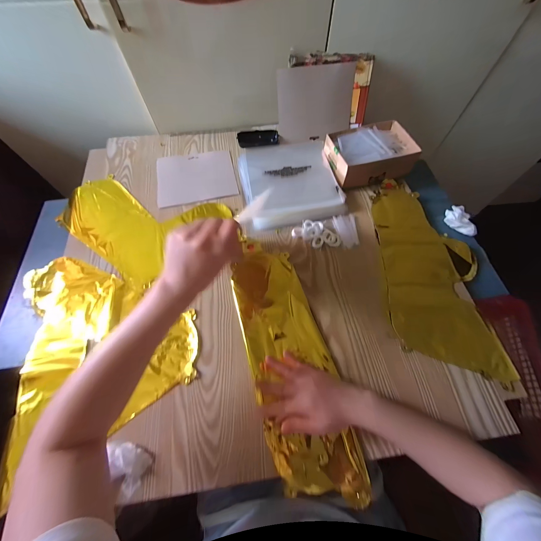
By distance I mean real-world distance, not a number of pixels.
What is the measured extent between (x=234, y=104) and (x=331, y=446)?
80.6 cm

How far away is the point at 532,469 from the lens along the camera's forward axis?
0.57 m

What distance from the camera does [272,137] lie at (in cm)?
66.3

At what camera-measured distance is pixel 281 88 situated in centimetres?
58.6

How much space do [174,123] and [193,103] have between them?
76 mm

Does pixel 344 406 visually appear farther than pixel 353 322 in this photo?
No

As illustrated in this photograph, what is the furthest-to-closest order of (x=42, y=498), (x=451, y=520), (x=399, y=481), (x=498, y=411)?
(x=399, y=481) > (x=451, y=520) > (x=498, y=411) > (x=42, y=498)

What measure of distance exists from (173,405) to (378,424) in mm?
311

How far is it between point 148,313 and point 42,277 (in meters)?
0.42

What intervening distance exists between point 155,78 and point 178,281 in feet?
1.95

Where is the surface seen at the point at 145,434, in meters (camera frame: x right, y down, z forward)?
(-0.194, 0.254, 0.366)

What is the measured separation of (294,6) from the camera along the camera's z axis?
0.55m

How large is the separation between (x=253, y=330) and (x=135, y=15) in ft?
2.23

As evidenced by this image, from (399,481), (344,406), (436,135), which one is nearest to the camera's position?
(344,406)

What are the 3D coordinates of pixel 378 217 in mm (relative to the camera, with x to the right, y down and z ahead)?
(251, -125, 553)

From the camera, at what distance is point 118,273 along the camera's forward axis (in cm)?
49.2

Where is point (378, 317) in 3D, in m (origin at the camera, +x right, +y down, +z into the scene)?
(0.201, 0.087, 0.441)

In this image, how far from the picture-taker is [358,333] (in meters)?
0.43

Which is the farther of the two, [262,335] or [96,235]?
[96,235]

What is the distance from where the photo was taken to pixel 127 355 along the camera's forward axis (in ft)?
0.86

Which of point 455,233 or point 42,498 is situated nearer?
point 42,498

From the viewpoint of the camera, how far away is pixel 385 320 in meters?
0.44

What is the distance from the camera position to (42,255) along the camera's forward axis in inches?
21.94
